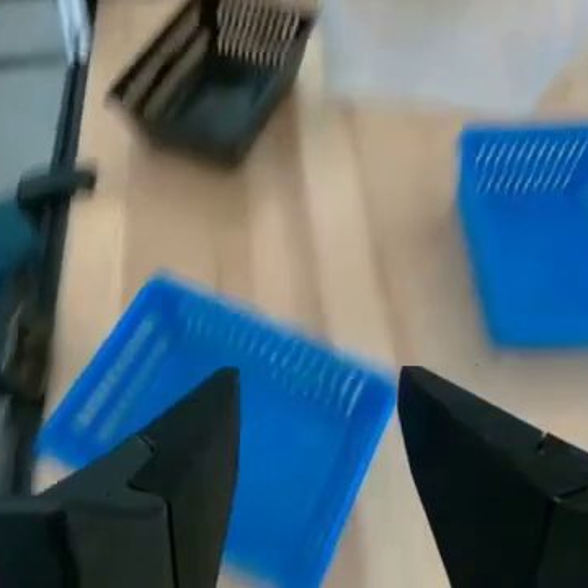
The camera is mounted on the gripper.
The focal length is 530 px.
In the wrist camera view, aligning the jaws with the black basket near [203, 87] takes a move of 7 cm left and 6 cm up.
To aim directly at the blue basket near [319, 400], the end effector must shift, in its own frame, down.
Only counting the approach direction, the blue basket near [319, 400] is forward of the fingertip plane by 18 cm.
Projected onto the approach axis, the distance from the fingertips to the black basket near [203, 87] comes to 41 cm.
